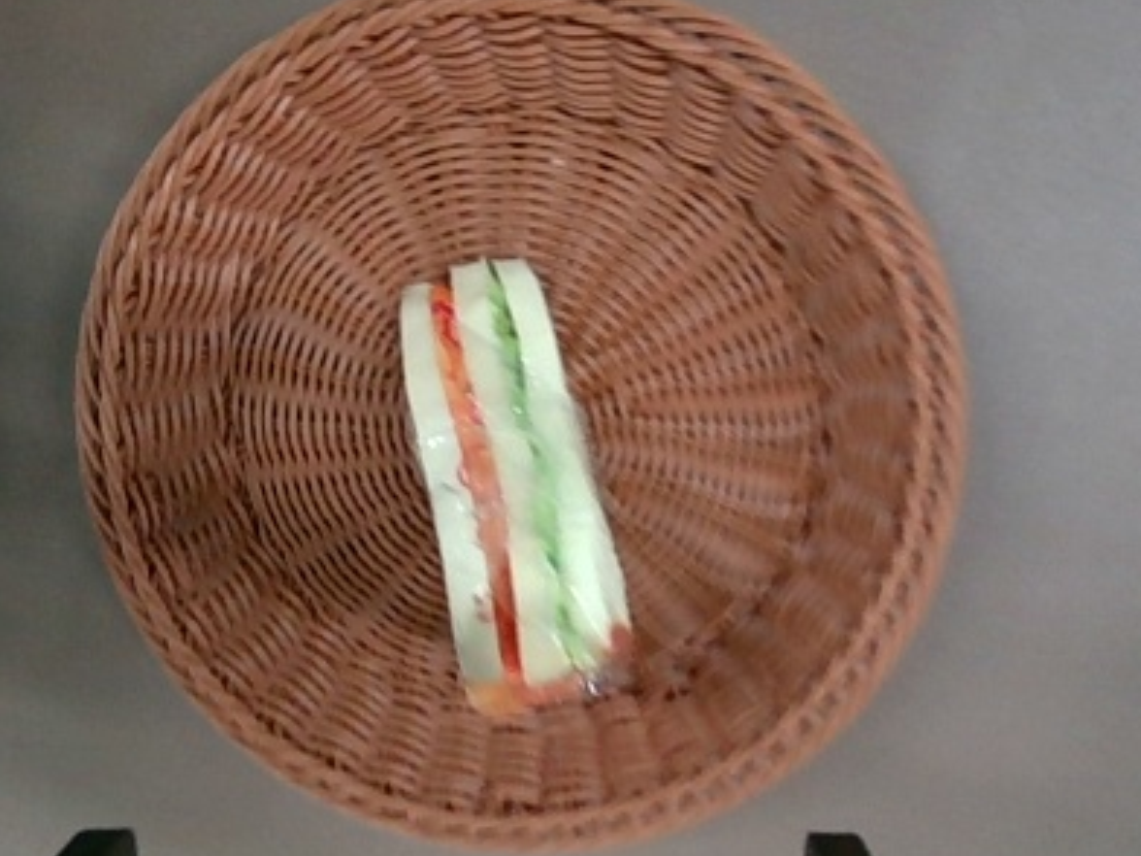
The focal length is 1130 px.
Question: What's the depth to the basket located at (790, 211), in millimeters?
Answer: 370 millimeters

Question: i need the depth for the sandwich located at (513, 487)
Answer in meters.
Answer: 0.335 meters

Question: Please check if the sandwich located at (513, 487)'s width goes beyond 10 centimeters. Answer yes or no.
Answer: no

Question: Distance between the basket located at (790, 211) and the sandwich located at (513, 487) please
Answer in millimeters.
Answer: 132 millimeters

